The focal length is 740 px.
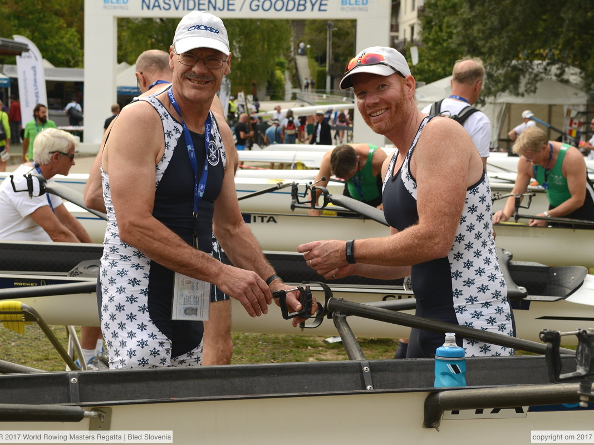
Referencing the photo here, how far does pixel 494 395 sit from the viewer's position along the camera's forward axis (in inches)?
79.2

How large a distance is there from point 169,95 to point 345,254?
811 mm

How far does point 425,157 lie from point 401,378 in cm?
70

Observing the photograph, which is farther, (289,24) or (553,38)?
(289,24)

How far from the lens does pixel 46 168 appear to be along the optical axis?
15.9ft

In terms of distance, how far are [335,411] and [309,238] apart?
5350 millimetres

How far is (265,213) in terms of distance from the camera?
7.51 m

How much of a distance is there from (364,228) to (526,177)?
1.56 m

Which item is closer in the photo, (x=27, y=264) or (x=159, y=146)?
(x=159, y=146)

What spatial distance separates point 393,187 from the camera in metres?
2.45

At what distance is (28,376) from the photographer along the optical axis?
2205 millimetres

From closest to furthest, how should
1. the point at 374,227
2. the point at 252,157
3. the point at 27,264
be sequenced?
1. the point at 27,264
2. the point at 374,227
3. the point at 252,157

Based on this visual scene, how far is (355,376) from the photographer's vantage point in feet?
7.67

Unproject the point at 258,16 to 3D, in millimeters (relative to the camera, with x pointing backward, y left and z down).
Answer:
(-18287, 943, -5068)

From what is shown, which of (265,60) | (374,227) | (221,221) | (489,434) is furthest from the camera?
(265,60)

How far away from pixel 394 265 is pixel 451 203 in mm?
287

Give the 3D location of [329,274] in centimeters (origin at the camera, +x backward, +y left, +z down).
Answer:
(-272, -12, 19)

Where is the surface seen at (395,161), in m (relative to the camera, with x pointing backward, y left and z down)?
(-2.54, -0.34, -0.21)

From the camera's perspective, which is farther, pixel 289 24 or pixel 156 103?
pixel 289 24

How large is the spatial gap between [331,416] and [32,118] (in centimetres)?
2149

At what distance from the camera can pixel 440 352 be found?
2.20 m

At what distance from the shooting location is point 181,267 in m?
2.44

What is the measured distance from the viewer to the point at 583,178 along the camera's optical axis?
243 inches
